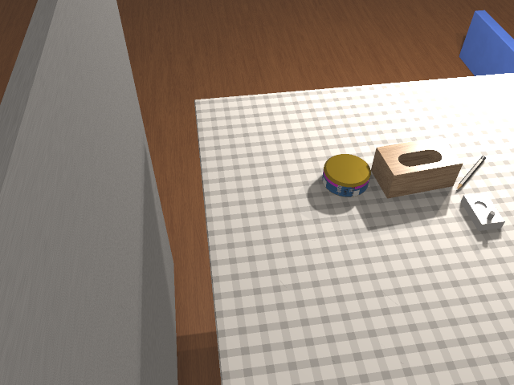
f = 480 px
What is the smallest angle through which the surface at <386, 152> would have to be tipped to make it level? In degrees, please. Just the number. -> 0
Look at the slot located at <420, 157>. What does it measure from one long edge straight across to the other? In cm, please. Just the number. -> 3.4
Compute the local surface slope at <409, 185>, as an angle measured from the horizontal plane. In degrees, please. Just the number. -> 90
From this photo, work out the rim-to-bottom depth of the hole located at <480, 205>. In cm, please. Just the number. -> 0.3
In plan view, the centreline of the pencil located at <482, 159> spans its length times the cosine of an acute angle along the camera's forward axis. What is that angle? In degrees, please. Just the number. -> 42
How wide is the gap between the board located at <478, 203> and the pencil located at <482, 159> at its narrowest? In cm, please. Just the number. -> 2.3
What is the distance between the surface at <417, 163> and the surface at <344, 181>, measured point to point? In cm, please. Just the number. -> 15.3
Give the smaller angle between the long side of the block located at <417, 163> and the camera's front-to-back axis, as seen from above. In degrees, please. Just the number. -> 76
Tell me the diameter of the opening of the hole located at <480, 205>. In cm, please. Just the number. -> 2.0
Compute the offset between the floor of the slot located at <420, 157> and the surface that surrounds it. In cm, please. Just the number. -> 3.4
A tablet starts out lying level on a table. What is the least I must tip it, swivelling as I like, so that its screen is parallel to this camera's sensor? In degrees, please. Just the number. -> 43
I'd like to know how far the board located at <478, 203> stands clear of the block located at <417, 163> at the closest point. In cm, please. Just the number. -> 3.8
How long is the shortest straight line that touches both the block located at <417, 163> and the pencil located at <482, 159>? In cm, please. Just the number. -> 0.7
